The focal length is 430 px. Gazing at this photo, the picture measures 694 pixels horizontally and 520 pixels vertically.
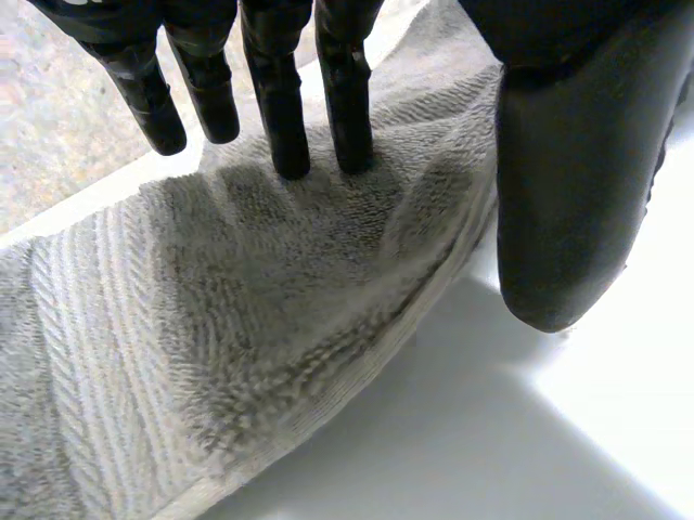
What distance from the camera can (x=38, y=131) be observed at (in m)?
0.58

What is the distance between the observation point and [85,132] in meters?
0.60

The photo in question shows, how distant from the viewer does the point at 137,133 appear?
2.061 feet

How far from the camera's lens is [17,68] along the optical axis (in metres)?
0.54

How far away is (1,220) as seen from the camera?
1.952 ft

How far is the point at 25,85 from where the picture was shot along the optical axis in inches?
21.76
